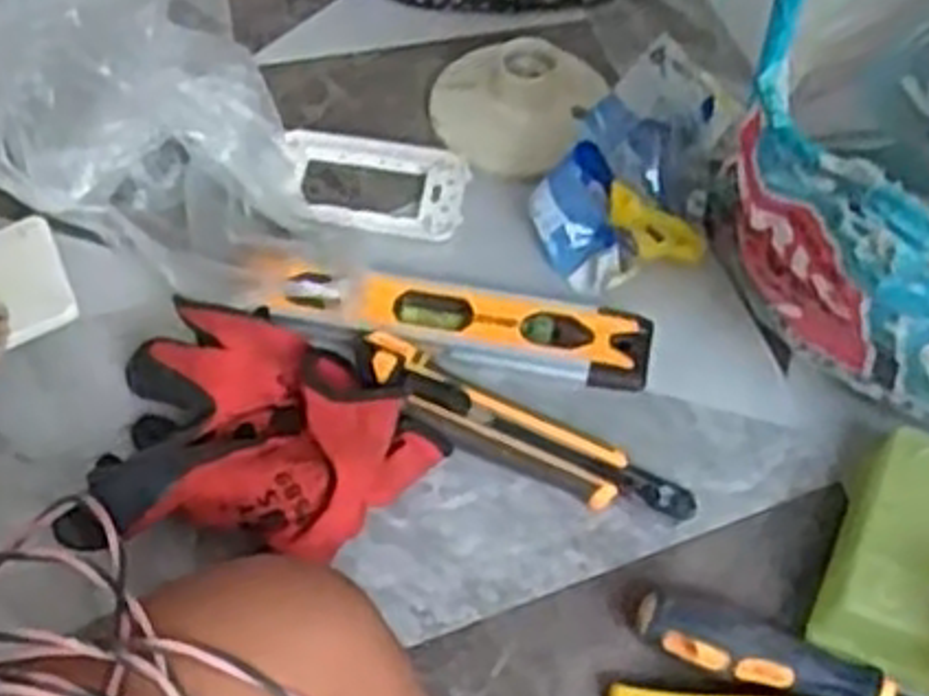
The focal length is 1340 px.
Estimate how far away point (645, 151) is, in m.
0.688
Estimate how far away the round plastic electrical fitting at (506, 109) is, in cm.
76.2
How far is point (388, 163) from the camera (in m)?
0.746
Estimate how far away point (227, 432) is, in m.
0.604
